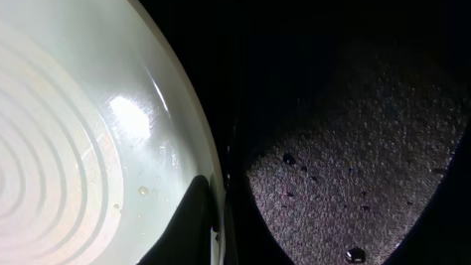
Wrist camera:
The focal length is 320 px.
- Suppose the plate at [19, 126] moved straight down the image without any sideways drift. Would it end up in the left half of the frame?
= yes
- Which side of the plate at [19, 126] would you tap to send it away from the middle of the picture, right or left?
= right
